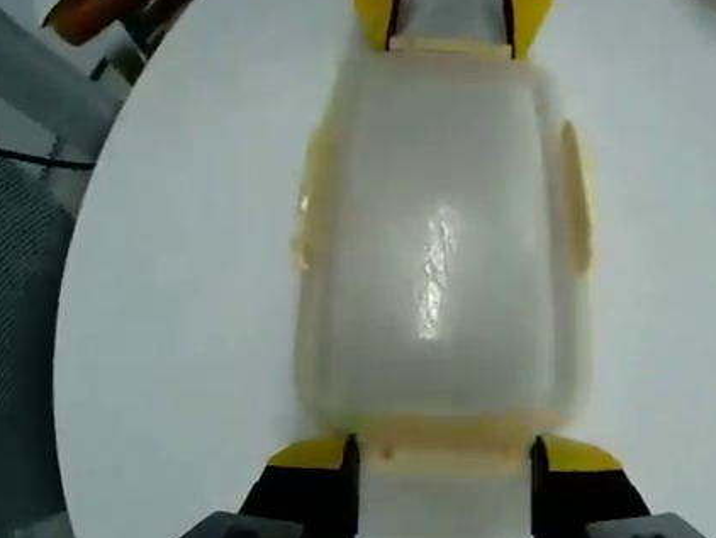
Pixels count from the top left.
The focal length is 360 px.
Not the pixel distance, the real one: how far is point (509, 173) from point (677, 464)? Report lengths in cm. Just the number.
15.6

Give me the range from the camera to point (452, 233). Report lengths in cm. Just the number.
13.6

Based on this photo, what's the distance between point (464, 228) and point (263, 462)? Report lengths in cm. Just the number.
12.4

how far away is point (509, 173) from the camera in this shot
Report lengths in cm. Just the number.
14.0

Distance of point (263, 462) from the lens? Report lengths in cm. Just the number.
12.7

